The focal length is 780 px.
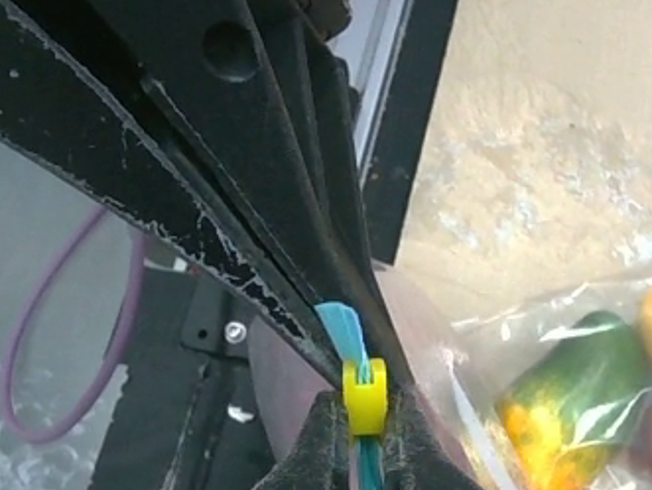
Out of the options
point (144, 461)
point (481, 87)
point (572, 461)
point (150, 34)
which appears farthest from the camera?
point (481, 87)

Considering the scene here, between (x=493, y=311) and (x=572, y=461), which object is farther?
(x=493, y=311)

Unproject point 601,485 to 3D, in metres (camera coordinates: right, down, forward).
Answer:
(0.141, 0.123, 0.378)

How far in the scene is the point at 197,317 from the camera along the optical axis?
0.483 m

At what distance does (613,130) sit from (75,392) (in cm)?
37.9

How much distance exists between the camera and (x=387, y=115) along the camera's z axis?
1.763 feet

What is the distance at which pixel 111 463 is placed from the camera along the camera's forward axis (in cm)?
45.5

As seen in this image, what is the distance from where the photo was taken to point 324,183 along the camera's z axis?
15.6 centimetres

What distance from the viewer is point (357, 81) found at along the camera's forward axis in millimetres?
548

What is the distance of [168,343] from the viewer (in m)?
0.483

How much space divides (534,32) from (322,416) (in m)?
0.476

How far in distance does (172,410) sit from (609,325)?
0.257 m

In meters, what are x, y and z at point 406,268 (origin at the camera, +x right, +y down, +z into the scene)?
(0.051, 0.015, 0.483)

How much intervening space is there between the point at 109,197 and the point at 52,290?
1.362ft

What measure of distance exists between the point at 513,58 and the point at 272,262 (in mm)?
442

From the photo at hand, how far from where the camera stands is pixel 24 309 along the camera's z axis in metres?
0.513

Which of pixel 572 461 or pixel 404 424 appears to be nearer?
pixel 404 424

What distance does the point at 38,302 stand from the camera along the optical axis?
0.514 meters

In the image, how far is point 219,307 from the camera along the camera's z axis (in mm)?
483

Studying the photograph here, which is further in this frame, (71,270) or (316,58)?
(71,270)

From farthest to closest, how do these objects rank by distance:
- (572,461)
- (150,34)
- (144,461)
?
(144,461), (572,461), (150,34)

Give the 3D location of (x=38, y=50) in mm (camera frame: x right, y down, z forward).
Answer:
(-39, -27, 112)

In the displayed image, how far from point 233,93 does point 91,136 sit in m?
0.023
